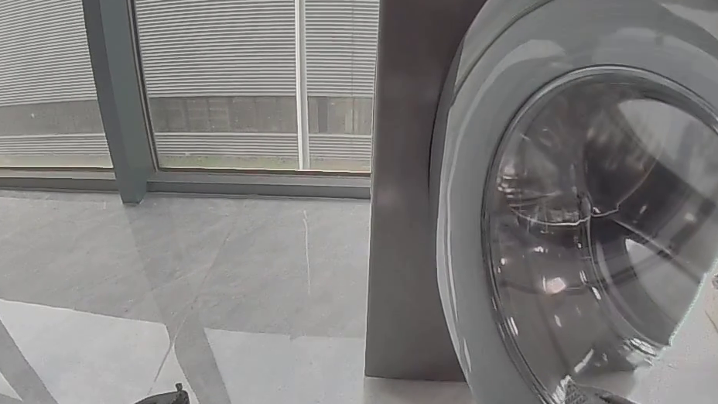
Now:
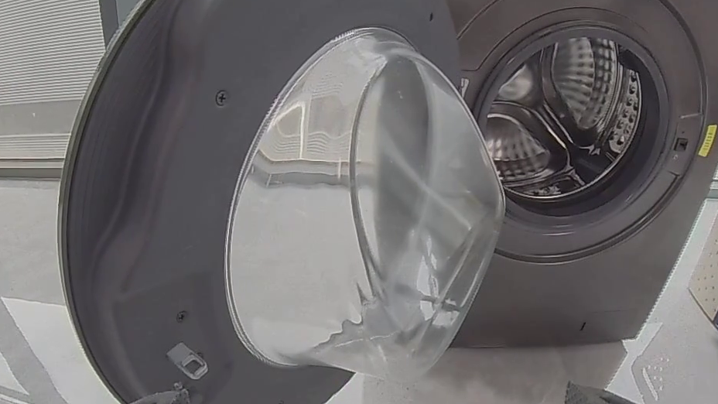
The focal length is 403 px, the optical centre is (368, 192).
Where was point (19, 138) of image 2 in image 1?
[7, 146]
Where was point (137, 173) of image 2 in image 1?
moved
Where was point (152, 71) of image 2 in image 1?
moved
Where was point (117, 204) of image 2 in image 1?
moved
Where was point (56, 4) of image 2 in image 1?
[41, 7]
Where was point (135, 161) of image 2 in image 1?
moved
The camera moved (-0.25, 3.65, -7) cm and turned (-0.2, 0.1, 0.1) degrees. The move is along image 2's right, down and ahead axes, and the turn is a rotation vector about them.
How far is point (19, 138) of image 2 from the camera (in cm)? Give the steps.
Same point in image 1: (7, 146)
Lens distortion: too large to triangulate
Depth ≈ 132.7 cm
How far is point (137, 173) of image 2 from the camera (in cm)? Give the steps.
Same point in image 1: it moved, so can't triangulate
Depth ≈ 17.5 cm
